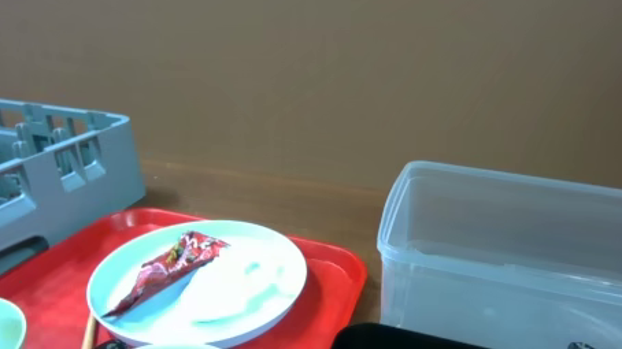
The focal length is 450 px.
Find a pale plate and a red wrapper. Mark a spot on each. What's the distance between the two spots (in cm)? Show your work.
Pale plate: at (230, 301), depth: about 38.3 cm
Red wrapper: at (196, 248), depth: about 43.8 cm
Gap across the image: about 6.3 cm
Depth gap = 43.8 - 38.3 = 5.5 cm
Distance = sqrt(gap across the image^2 + depth gap^2) = sqrt(6.3^2 + 5.5^2) = 8.4 cm
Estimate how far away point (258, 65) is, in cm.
59.9
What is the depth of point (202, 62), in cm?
61.3
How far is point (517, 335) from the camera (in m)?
0.296
